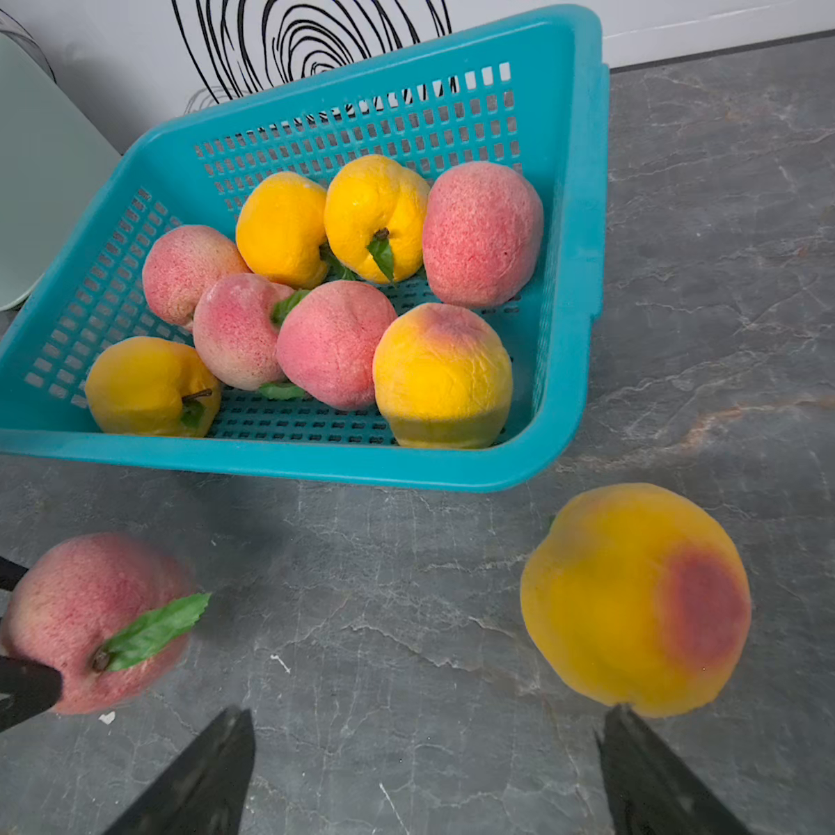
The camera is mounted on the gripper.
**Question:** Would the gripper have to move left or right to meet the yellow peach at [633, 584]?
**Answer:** Right.

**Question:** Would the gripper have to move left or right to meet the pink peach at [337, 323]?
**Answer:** Left.

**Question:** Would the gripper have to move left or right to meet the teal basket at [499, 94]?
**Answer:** Right.

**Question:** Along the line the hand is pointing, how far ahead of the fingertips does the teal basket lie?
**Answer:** Around 28.0 cm.

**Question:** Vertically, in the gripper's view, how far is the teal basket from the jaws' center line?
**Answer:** 12.5 cm up.

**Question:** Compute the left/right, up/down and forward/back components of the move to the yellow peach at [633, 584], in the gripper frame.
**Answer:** 6.5 cm right, 2.4 cm down, 5.0 cm forward.

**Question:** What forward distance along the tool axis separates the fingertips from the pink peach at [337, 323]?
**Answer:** Around 18.9 cm.

